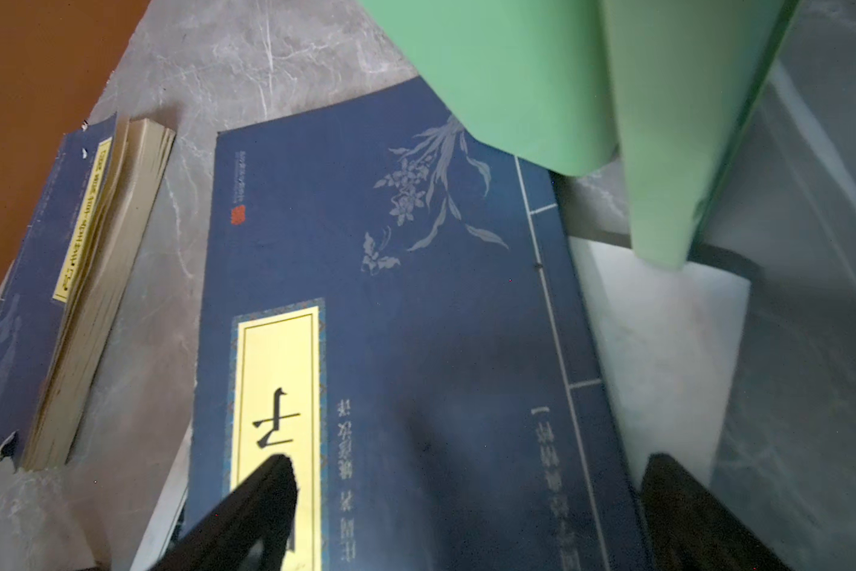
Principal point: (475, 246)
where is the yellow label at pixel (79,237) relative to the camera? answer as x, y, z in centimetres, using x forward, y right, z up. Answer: 23.8, -22.6, 0.3
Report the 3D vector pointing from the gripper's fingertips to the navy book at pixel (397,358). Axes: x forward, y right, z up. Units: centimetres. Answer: 3.4, -2.1, 1.7
